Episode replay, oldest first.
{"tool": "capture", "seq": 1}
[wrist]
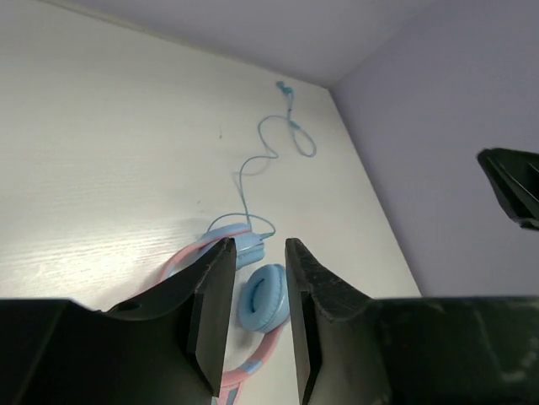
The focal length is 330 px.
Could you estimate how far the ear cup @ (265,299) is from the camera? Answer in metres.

~0.40 m

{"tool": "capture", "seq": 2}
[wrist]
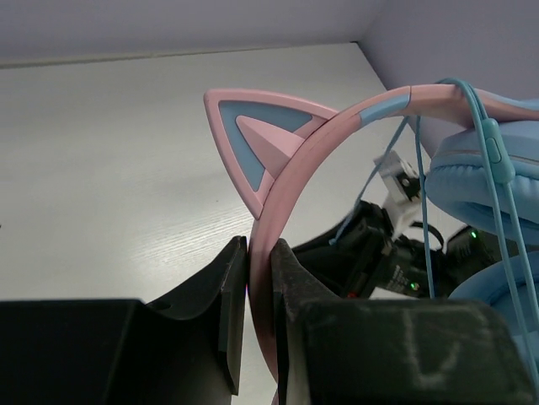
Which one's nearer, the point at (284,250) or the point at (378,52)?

the point at (284,250)

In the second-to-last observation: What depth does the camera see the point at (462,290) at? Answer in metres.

~0.74 m

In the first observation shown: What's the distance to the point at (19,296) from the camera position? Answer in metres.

~0.29 m

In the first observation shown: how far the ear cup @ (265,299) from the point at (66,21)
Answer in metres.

~0.46 m

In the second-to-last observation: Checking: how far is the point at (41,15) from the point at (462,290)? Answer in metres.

~0.91 m

